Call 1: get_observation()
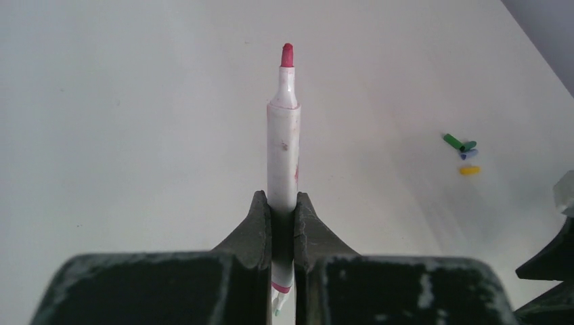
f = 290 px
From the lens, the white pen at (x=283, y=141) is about 10.3 centimeters away.
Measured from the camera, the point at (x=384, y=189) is 43.6 centimeters away.
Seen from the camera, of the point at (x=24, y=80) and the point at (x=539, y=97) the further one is the point at (x=539, y=97).
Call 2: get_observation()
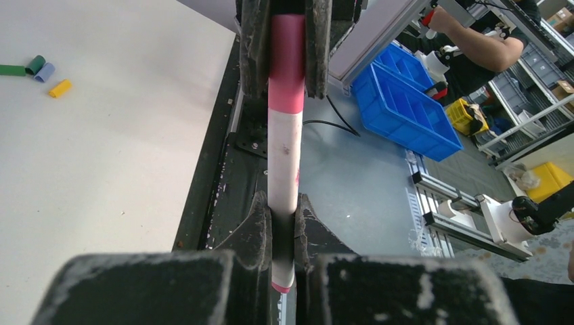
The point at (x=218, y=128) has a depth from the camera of 52.1 centimeters.
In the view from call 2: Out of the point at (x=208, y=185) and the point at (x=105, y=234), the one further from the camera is the point at (x=208, y=185).
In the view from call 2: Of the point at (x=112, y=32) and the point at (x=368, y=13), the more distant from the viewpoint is the point at (x=368, y=13).
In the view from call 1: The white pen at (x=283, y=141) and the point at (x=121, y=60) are 41.9 centimeters apart.
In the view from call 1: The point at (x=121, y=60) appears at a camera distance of 41.7 centimeters.
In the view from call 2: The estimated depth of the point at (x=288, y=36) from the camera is 8.3 centimeters.
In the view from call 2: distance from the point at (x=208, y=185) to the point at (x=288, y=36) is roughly 40.1 centimeters
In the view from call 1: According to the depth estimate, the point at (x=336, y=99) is 47.7 centimeters from the camera.
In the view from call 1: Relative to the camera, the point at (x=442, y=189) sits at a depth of 45.9 centimeters.
